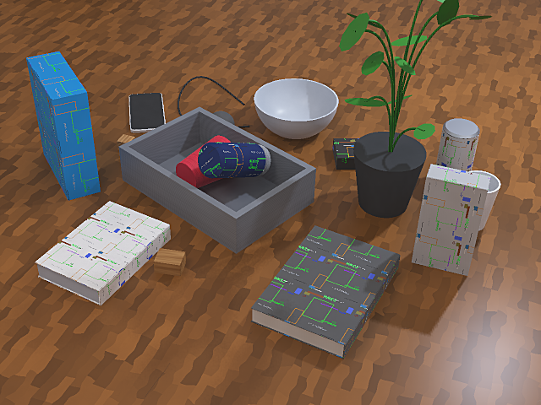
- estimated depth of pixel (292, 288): 1.22 m
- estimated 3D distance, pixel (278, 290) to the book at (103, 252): 0.29 m
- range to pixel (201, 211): 1.34 m
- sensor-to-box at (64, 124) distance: 1.34 m
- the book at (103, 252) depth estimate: 1.27 m
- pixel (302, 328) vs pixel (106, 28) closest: Pixel (302, 328)
